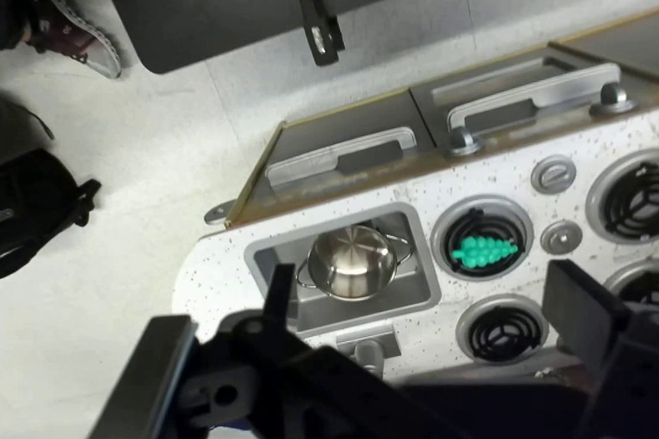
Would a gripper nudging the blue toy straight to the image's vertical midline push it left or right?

left

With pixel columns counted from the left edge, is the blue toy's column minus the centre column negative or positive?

positive

